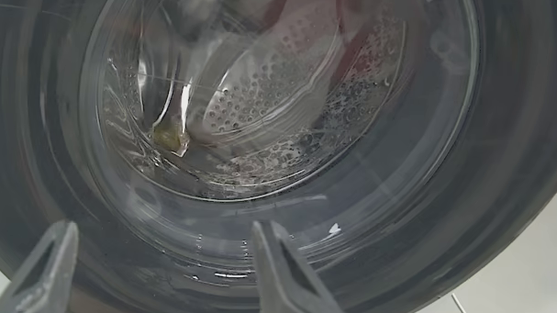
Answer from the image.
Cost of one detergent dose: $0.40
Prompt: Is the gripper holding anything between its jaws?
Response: No, the two grey jaws are apart with nothing held between them.

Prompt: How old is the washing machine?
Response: I can't tell the machine's age from this photo.

Prompt: Work out how far the spot at (85, 95) is from the camera's viewpoint. Answer in centimeters. Format: JSON
Response: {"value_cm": 30.1}

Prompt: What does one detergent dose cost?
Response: $0.40

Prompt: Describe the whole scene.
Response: The view is a close-up of what looks like the round opening of a front-loading washing machine, with a wide dark ring around shiny glass. Behind the glass there is a metal surface with small holes, along with reddish areas and a small yellowish-green patch. Two grey gripper jaws reach in from the bottom edge.

Prompt: Tell me the distance between the camera and the spot at (320, 250). Answer in centimeters. Format: JSON
Response: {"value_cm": 44.9}

